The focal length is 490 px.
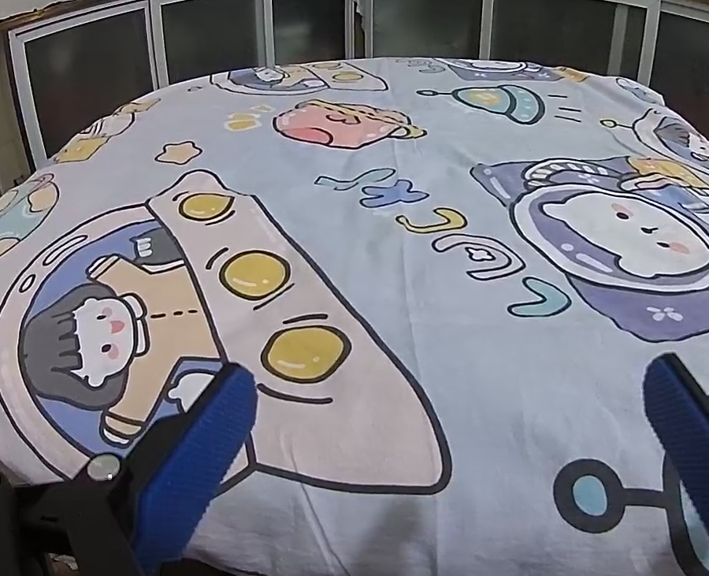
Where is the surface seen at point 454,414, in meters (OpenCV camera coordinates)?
(0.042, 0.056, 0.204)

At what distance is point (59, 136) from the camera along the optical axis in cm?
128.2

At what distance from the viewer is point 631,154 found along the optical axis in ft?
1.447

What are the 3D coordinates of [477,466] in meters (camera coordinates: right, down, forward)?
(0.047, 0.074, 0.184)

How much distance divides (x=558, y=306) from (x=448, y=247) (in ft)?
0.283

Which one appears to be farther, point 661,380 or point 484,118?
point 484,118

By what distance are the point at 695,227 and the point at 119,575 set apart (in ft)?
1.385

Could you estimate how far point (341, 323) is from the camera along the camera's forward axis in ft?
0.861

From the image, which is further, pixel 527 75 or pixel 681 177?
pixel 527 75

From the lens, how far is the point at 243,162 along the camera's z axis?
1.465 feet

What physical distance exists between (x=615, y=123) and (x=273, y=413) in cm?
54.4

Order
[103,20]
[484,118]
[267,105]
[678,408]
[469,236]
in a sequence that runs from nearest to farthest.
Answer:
[678,408] → [469,236] → [484,118] → [267,105] → [103,20]

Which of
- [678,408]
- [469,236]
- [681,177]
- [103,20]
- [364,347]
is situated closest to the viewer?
[678,408]

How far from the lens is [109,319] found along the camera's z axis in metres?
0.272

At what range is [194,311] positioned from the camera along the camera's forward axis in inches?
11.01

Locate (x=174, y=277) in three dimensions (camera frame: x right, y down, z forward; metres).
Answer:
(-0.120, -0.004, 0.306)

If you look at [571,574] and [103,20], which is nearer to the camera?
[571,574]

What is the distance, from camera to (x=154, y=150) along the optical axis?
478 mm

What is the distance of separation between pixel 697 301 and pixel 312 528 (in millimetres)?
258

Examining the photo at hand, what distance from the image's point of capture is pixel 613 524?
155mm

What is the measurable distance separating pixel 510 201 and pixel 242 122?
0.333 meters

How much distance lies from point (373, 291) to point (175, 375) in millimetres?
123

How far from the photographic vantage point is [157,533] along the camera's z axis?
0.234ft
